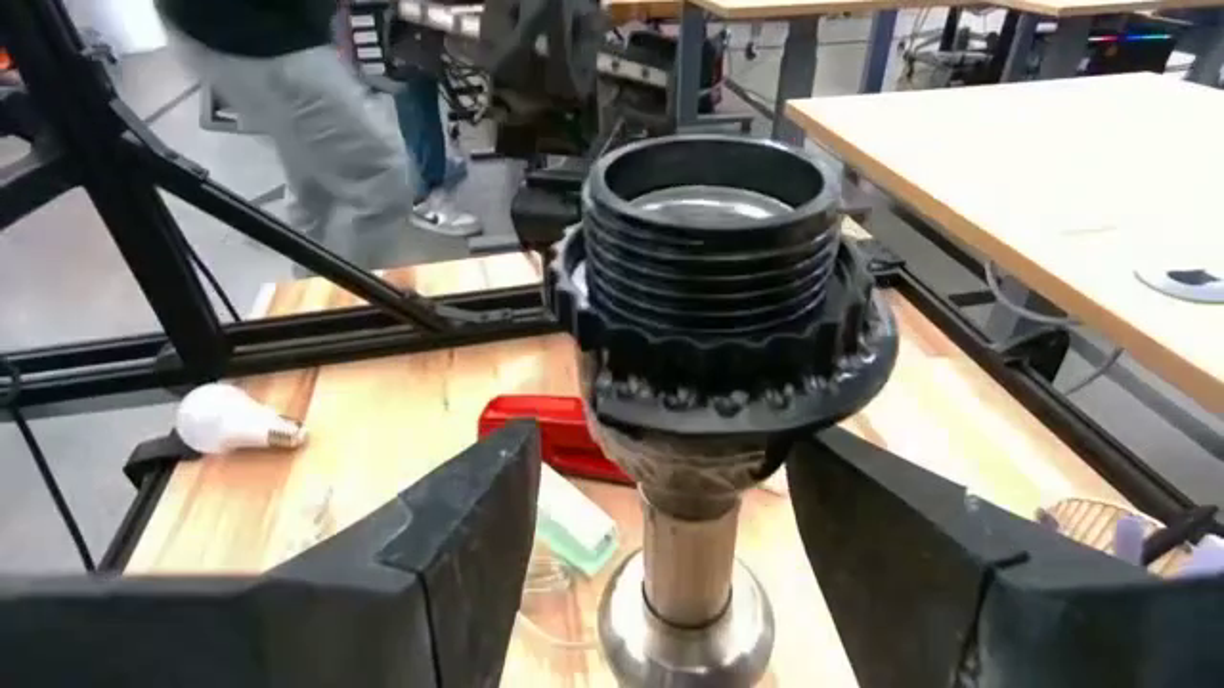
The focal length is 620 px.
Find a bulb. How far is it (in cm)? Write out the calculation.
Location: (222, 423)
Edges: (240, 390), (240, 446)
Size in the image = 446 − 390 = 56 px
Physical size ≈ 4.5 cm
Distance from the camera = focal length × physical size ÷ size in the image = 620 × 4.5 ÷ 56 = 49.8 cm
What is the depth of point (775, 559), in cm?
41.1
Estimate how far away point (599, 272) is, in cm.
7.5
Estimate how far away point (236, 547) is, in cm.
43.5
